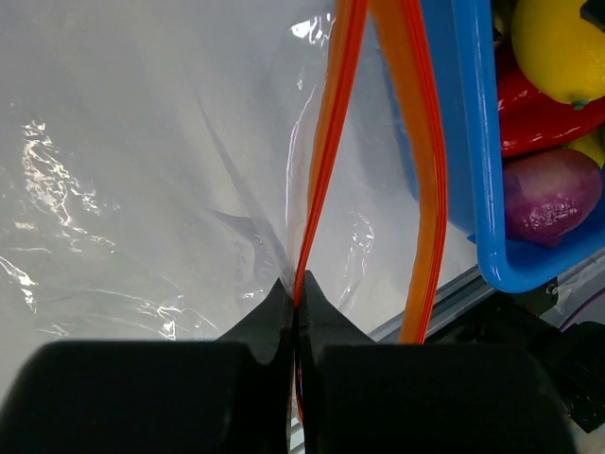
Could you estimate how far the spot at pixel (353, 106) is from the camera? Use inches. 11 in
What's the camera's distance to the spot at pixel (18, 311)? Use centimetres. 25 cm
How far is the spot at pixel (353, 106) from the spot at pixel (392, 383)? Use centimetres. 28 cm
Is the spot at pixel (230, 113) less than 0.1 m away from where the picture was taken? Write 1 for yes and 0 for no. 0
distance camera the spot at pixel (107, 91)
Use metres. 0.23 m
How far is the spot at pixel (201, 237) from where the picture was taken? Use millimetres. 279 mm
